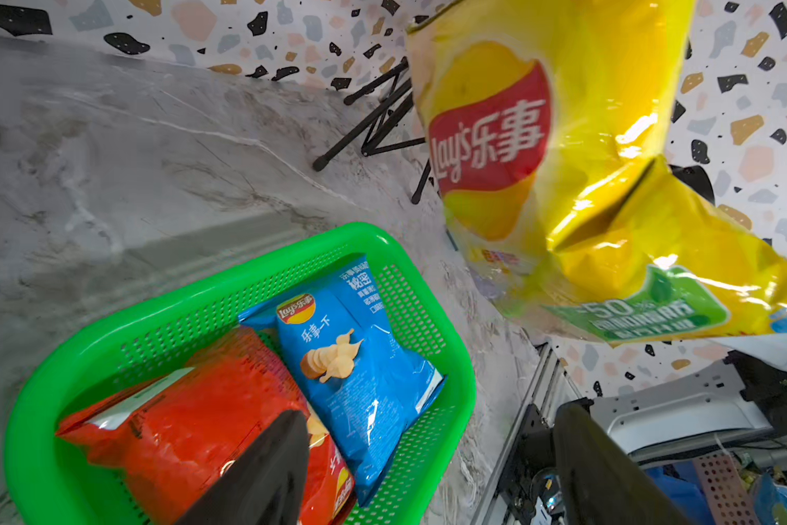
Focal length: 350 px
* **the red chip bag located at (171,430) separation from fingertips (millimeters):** 226
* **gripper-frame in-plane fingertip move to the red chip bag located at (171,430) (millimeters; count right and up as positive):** -168, -125
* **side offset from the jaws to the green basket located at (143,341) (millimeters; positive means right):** -210
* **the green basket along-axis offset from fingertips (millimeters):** 130
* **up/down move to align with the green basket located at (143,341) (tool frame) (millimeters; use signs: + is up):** -99
